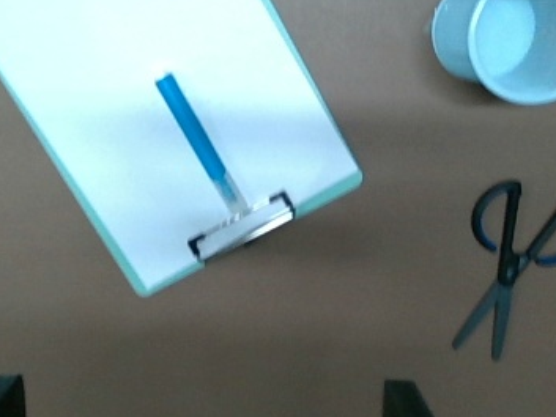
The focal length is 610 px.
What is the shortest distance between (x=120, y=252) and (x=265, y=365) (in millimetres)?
167

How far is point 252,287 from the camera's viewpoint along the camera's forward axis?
1.778ft

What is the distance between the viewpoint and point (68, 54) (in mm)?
480

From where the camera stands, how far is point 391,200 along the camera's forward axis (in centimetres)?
52.2

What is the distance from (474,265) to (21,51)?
42.2cm

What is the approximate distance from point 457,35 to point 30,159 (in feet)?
1.156

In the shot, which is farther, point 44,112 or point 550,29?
point 44,112

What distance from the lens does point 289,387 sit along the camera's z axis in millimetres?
571

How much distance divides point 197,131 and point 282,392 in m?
0.256

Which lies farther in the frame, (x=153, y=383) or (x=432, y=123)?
(x=153, y=383)

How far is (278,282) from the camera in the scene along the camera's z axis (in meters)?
0.541

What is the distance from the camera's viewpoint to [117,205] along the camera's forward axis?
51.6 cm

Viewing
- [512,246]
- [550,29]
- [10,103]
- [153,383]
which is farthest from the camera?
[153,383]

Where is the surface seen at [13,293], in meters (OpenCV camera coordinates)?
(-0.237, 0.076, 0.539)

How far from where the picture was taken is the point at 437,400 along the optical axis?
577 millimetres

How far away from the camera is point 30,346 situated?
1.819ft

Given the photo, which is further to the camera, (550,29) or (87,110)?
(87,110)

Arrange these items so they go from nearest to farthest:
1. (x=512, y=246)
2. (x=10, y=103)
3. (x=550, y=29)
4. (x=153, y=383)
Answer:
(x=550, y=29), (x=10, y=103), (x=512, y=246), (x=153, y=383)

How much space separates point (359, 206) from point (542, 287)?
178 mm

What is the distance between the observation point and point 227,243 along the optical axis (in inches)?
20.56

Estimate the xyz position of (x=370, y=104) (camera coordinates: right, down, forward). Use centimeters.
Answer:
(7.6, -8.5, 49.8)

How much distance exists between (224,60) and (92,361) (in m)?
0.299

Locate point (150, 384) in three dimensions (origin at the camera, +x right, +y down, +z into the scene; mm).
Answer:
(-118, 163, 568)
